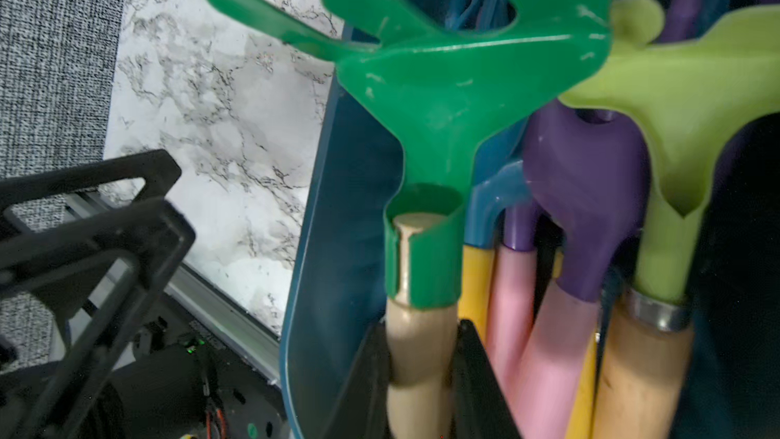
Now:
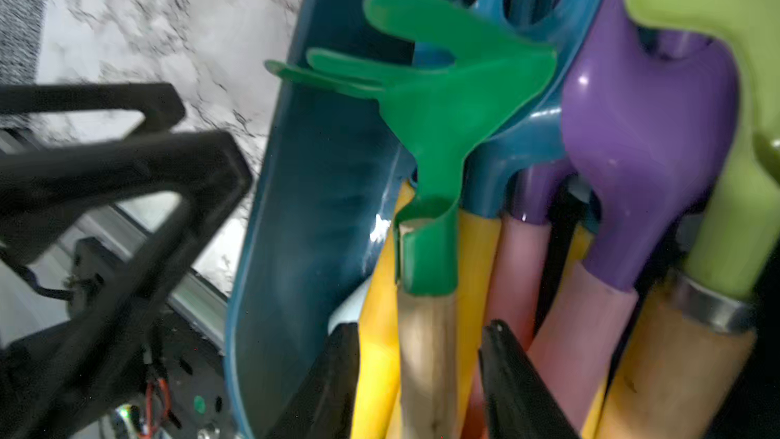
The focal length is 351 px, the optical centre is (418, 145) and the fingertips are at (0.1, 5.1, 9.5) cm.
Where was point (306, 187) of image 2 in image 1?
[338, 226]
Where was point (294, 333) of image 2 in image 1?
[333, 360]
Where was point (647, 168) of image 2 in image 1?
[593, 205]
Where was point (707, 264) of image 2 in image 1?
[646, 278]
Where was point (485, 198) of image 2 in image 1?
[479, 232]
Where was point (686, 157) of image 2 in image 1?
[620, 197]
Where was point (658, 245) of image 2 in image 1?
[610, 265]
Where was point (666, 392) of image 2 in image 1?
[631, 388]
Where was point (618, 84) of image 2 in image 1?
[564, 143]
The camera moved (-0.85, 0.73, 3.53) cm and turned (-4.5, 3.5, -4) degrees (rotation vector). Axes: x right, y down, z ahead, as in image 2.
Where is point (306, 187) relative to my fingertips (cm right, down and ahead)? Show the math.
Same point in image 1: (338, 226)
Lens distortion: small, but non-square pixels can throw off triangulation
Depth ≈ 13.1 cm
Right of the camera = (x - centre x) * depth / focal length = (306 - 418) * 13.1 / 351 = -4.2 cm
Down from the camera = (y - centre y) * depth / focal length = (187 - 145) * 13.1 / 351 = 1.6 cm
Offset = (right, down, depth) - fingertips = (-4.2, 1.6, 13.1) - (0.1, 5.1, 9.5) = (-4.3, -3.5, 3.6) cm
Between the fingers? no
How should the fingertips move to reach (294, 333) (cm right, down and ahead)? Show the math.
Same point in image 1: (333, 360)
Lens distortion: small, but non-square pixels can throw off triangulation
Depth ≈ 14.7 cm
Right of the camera ≈ -5.2 cm
Down from the camera ≈ 7.3 cm
Offset = (right, down, depth) - fingertips = (-5.2, 7.3, 14.7) - (0.1, 5.1, 9.5) = (-5.3, 2.2, 5.2) cm
Between the fingers? no
